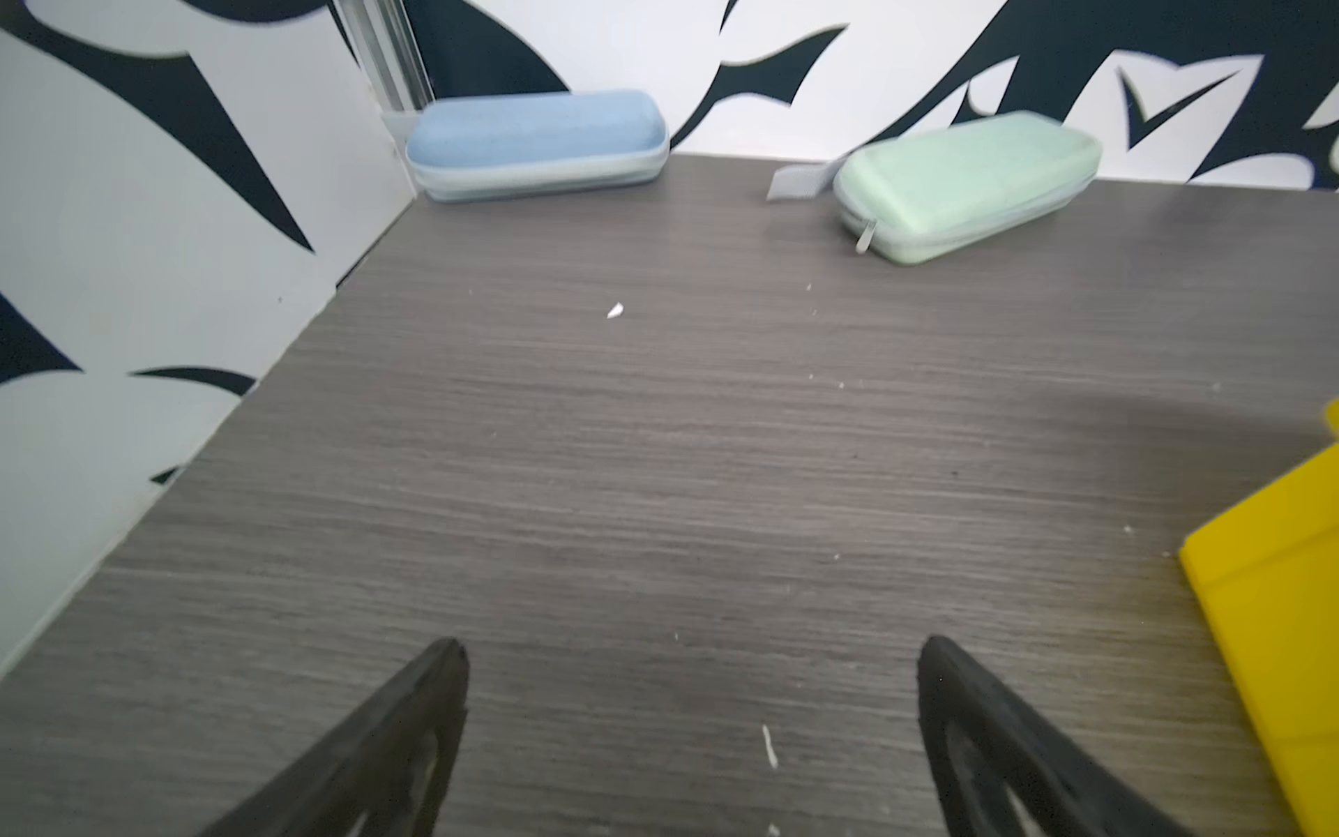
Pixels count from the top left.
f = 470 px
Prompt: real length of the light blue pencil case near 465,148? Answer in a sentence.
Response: At its longest, the light blue pencil case near 465,148 measures roughly 17.7 centimeters.

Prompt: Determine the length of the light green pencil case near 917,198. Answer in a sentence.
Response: Lengthwise, the light green pencil case near 917,198 comes in at around 17.8 centimeters.

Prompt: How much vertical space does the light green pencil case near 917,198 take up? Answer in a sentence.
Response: The light green pencil case near 917,198 rises 4.0 centimeters from the table.

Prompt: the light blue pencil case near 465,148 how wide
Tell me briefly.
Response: The light blue pencil case near 465,148 measures 6.7 centimeters across.

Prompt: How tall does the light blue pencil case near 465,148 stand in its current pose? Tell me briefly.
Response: The light blue pencil case near 465,148 stands 4.7 centimeters high.

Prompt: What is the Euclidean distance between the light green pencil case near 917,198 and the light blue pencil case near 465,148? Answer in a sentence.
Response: The real-world distance between the light green pencil case near 917,198 and the light blue pencil case near 465,148 is approximately 29.0 centimeters.

